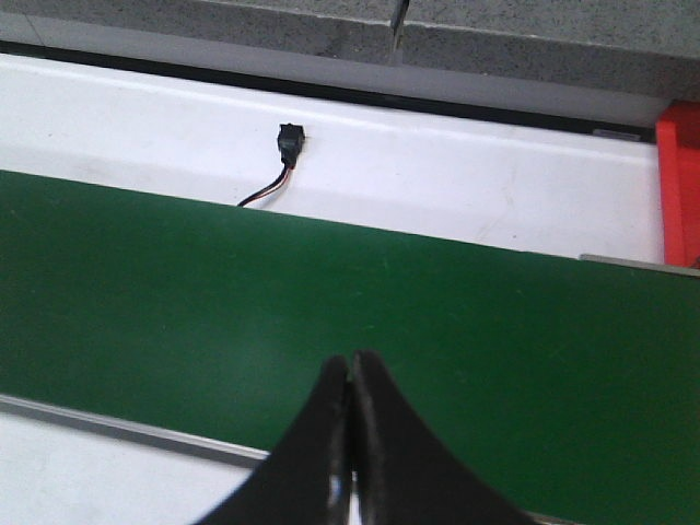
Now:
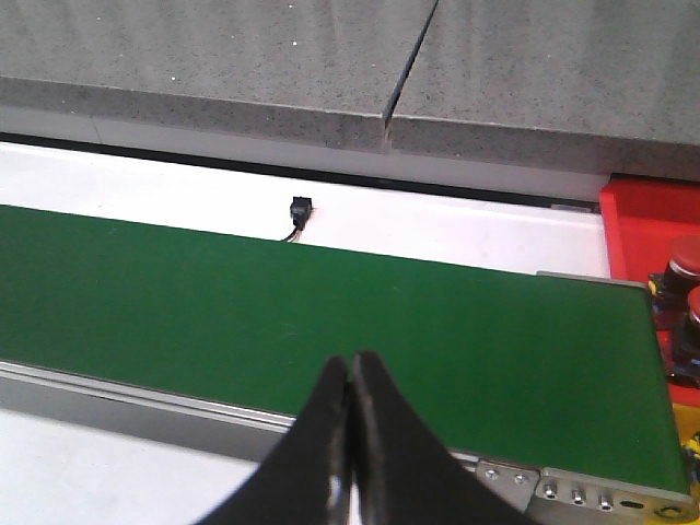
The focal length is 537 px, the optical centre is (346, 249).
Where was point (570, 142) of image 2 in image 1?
[631, 62]
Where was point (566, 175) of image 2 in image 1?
[617, 98]
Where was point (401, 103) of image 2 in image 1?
[415, 3]
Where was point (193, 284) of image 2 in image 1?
[160, 272]
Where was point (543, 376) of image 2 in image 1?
[582, 404]
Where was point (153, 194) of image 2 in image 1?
[112, 116]
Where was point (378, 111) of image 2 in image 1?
[386, 16]
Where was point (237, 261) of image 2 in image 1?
[213, 239]
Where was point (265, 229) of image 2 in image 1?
[248, 166]
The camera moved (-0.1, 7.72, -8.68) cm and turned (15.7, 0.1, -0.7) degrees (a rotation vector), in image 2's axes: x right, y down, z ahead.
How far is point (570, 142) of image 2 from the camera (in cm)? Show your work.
In image 1: (631, 62)
Lens distortion: small
Without the rotation = (631, 62) rotated by (-15.7, -0.1, 0.7) degrees = (616, 219)
Disparity in y = 219 - 142 = 77 px
Pixels from centre = 219 - 249 = -30 px
Depth = (focal length * move down - pixels from centre * move ahead) / disparity = (537 * 7.72 - (-30) * (-8.68)) / 77 = (4145.64 - 260.4) / 77 = 3885.24 / 77 = 50.5 cm
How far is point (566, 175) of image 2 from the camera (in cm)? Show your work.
In image 1: (617, 98)
Lens distortion: small
Without the rotation = (617, 98) rotated by (-15.7, -0.1, 0.7) degrees = (607, 252)
Disparity in y = 252 - 175 = 77 px
Pixels from centre = 252 - 249 = 3 px
Depth = (focal length * move down - pixels from centre * move ahead) / disparity = (537 * 7.72 - 3 * (-8.68)) / 77 = (4145.64 - (-26.04)) / 77 = 4171.68 / 77 = 54.2 cm
